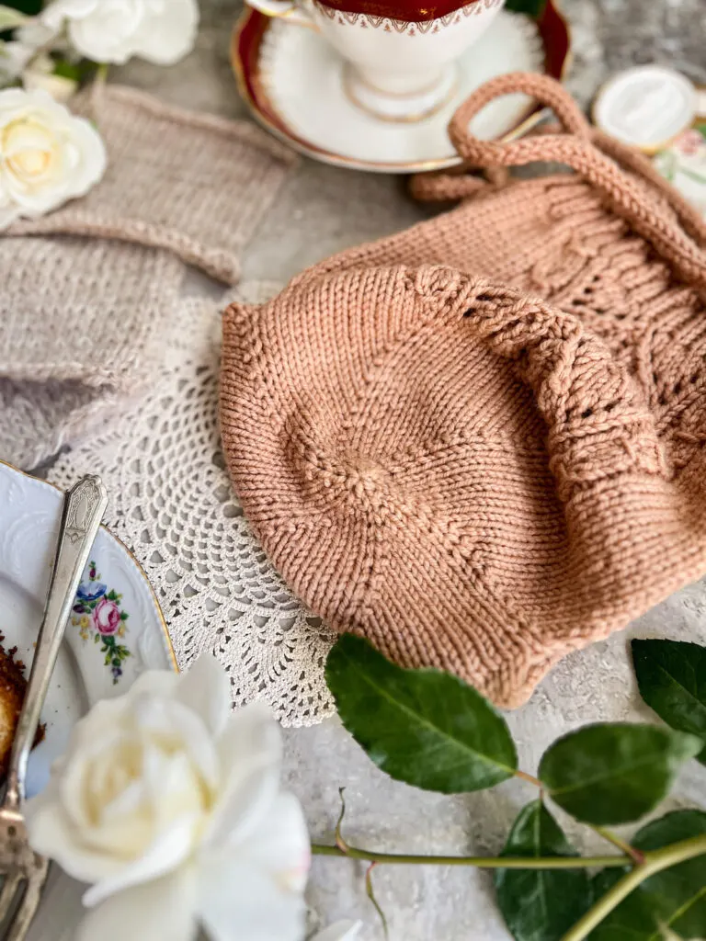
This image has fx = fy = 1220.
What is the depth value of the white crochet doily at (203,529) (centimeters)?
43.8
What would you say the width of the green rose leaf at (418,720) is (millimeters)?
35
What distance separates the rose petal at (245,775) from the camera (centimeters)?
33.2
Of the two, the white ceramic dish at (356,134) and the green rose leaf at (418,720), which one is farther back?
white ceramic dish
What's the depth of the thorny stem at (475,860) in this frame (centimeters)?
35.7
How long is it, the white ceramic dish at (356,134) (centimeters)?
13.4
